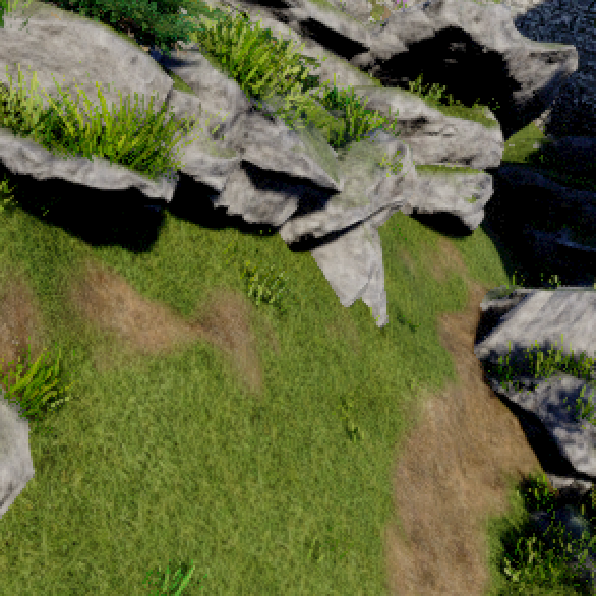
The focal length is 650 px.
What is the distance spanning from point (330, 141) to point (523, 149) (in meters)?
16.1

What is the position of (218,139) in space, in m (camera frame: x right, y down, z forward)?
(-0.96, -1.97, 8.12)

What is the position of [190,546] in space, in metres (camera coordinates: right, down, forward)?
(-1.12, 2.63, 6.99)

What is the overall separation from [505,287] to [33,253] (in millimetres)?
13639

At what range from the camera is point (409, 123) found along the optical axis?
16.0 metres

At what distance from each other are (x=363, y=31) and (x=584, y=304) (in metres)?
8.67

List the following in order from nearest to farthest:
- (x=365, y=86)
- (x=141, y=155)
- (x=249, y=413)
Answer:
1. (x=141, y=155)
2. (x=249, y=413)
3. (x=365, y=86)

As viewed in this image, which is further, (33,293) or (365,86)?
(365,86)

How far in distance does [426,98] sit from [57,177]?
11.9 metres

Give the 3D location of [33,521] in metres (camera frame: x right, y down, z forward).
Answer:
(-2.35, 2.01, 5.99)

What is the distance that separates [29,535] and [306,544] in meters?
3.40

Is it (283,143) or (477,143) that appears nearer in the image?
(283,143)

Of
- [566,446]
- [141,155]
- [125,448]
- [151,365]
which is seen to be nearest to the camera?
[141,155]

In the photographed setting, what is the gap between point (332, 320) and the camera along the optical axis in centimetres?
1046

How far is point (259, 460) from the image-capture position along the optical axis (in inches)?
322

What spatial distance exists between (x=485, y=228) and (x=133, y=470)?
52.1ft

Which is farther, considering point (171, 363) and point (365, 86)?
point (365, 86)

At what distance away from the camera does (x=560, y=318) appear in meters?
13.4

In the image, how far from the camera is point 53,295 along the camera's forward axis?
267 inches

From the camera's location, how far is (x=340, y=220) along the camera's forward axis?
10.2 meters

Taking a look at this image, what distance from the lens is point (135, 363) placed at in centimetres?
736

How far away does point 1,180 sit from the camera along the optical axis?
6733 millimetres

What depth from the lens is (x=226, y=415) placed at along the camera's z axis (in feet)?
26.3
